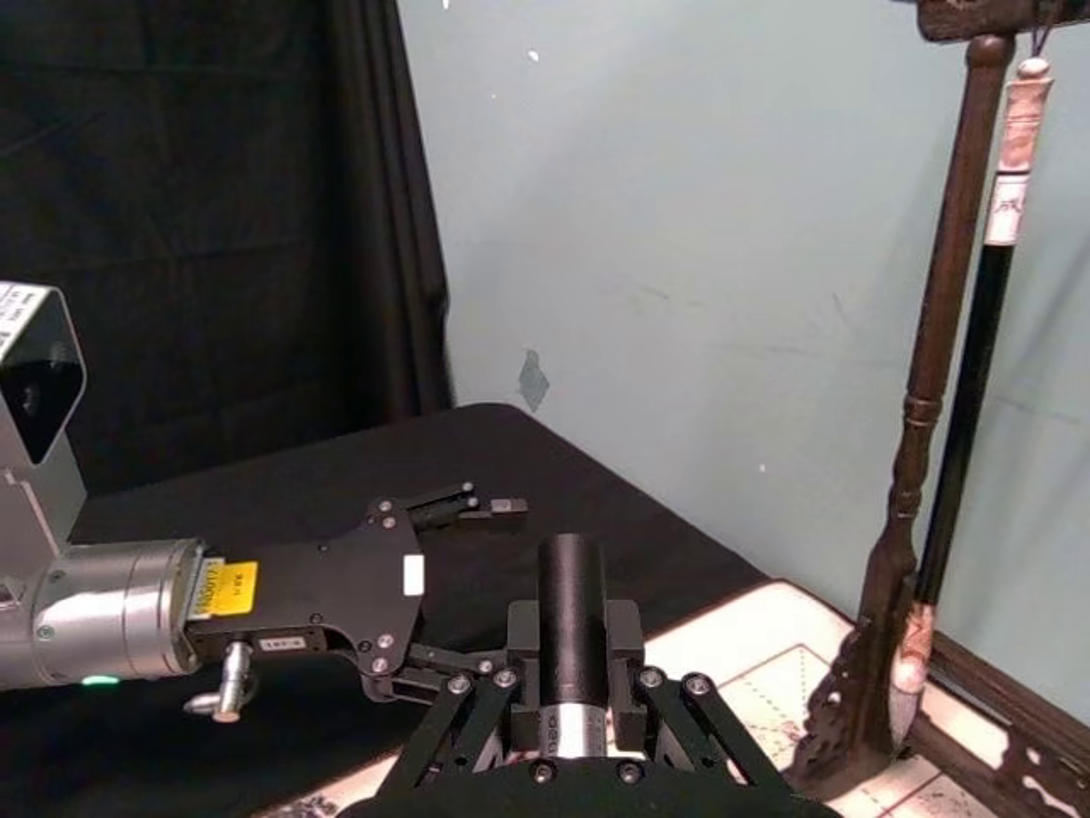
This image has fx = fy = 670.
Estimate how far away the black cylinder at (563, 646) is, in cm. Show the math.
Real span ~ 1.5 cm
Opposite edges: (540, 646), (607, 646)
Span in the image = 607 - 540 = 67 px
Depth = focal length * real span / span in the image = 670 * 1.5 / 67 = 15.0 cm
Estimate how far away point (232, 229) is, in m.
0.88
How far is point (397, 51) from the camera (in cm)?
82.7
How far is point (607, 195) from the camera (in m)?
0.56
